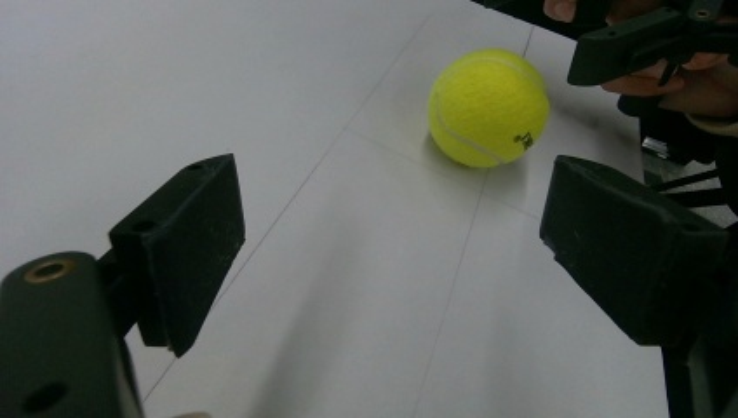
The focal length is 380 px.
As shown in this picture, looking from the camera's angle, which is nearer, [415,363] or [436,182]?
[415,363]

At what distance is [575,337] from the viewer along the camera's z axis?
18.3cm

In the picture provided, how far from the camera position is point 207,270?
2.94 inches

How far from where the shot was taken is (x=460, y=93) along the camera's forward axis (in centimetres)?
19.6

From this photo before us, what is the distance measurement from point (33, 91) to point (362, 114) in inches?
7.17

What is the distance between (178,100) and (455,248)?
0.180 m

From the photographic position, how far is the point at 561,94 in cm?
31.8

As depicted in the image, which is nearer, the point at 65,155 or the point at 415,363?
the point at 415,363

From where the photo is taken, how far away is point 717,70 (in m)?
0.237

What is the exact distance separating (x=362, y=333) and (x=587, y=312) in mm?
119

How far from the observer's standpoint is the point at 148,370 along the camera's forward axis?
0.452 feet

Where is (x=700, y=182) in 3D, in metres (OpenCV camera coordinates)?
(1.108, -0.091, 1.252)

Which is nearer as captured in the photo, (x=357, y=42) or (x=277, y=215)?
(x=277, y=215)

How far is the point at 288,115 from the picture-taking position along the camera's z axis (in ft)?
0.762

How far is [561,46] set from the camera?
0.376m

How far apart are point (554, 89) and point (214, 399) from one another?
0.331 meters

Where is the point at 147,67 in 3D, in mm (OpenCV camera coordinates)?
(-137, -88, 231)

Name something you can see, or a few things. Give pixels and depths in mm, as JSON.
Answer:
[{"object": "ball", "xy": [489, 107], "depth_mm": 191}]
